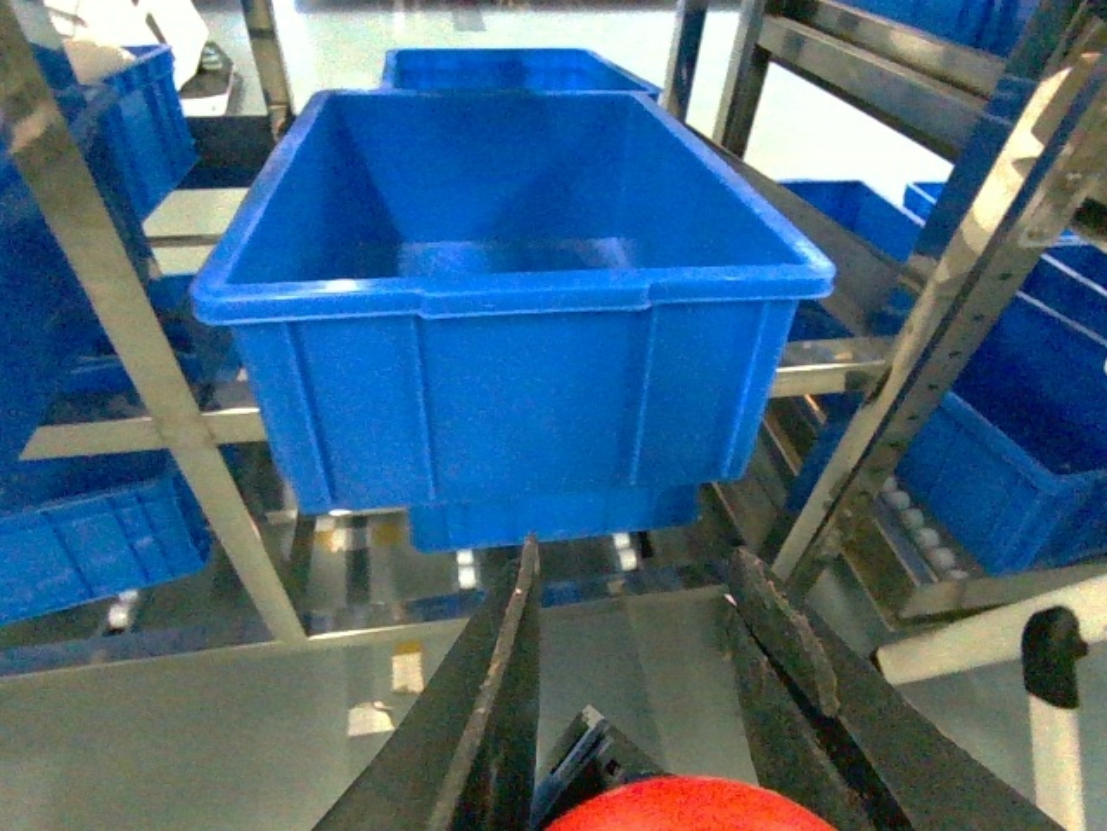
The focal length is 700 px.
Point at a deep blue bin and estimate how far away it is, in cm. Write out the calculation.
Location: (519, 328)
Opposite edges: (199, 319), (791, 319)
Apparent size = 791 − 199 = 592 px
Actual size ≈ 32.8 cm
Depth = focal length × actual size / apparent size = 700 × 32.8 / 592 = 38.8 cm
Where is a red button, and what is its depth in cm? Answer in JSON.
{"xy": [682, 807], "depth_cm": 6.3}
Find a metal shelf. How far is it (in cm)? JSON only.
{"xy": [137, 347], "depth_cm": 48.7}
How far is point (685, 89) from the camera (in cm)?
113.3
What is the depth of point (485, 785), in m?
0.069
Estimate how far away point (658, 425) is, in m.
0.450
